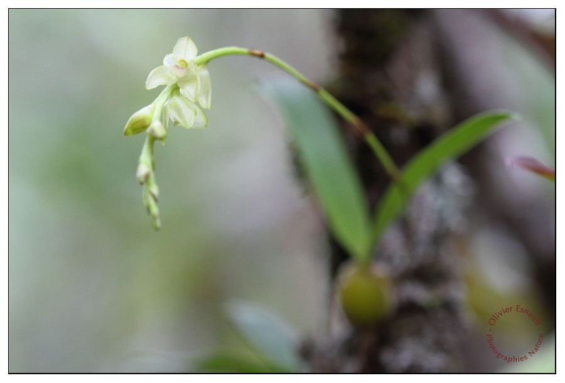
Camera distance of the flower stalk near (189, 114)? (Unit: centimeters) Answer: approx. 9.8 centimeters
Can you tell how far the arching green stem near (321, 93) is from the camera? (Unit: centimeters) Answer: approx. 10.6 centimeters
what depth is the spot at (542, 326) at
(Unit: centimeters) Answer: approx. 18.4 centimeters
Need depth of the epiphytic orchid plant near (309, 144) from the camera. (Unit: centimeters) Answer: approx. 13.6 centimeters
